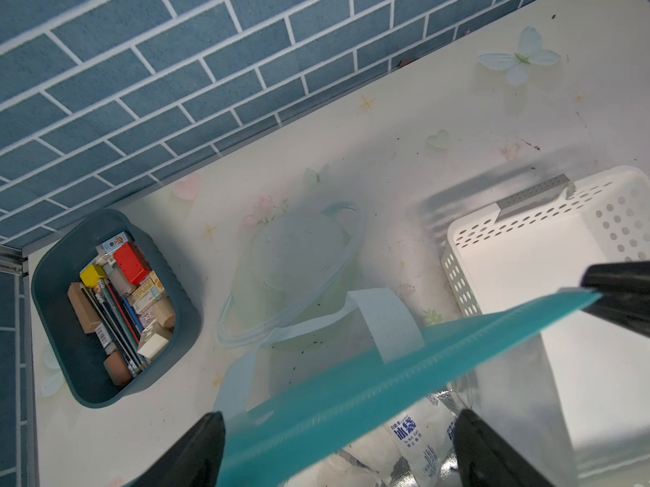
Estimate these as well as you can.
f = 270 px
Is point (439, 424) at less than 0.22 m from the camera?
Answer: no
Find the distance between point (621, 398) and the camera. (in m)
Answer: Maybe 0.277 m.
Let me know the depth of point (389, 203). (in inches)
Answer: 16.0 in, roughly.
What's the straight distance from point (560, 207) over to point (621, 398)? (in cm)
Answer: Just about 21.2 cm.
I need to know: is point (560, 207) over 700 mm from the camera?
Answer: no
